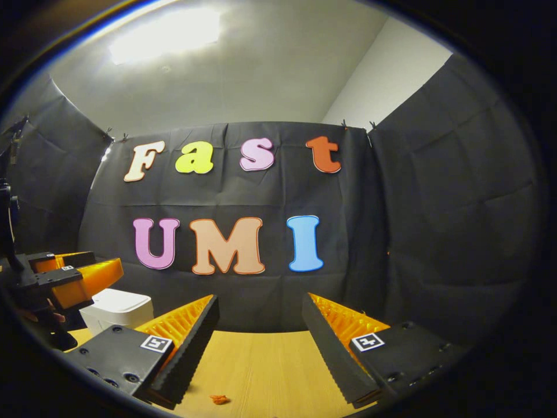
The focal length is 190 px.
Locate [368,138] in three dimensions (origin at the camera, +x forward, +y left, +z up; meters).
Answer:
(1.144, -0.632, 0.563)

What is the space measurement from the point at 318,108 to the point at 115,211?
2.841 meters

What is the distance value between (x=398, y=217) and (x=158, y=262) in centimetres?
123.2

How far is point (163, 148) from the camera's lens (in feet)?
3.427

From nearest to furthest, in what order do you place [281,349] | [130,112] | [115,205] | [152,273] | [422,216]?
[281,349] → [422,216] → [152,273] → [115,205] → [130,112]

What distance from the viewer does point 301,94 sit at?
2187mm

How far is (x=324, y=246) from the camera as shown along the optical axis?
32.79 inches

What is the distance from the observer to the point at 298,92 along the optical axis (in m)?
2.145

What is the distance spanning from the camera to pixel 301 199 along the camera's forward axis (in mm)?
921

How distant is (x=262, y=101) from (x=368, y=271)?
2.637 metres

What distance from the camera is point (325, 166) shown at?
39.32 inches

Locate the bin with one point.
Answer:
(118,307)

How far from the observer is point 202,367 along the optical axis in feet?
1.149

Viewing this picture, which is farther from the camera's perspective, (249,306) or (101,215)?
(101,215)

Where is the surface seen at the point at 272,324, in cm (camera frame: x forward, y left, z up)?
(72.8, 1.3, -59.7)

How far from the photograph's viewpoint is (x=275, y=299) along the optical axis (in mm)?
764

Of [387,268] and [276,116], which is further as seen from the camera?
[276,116]

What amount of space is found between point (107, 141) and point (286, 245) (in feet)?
5.496
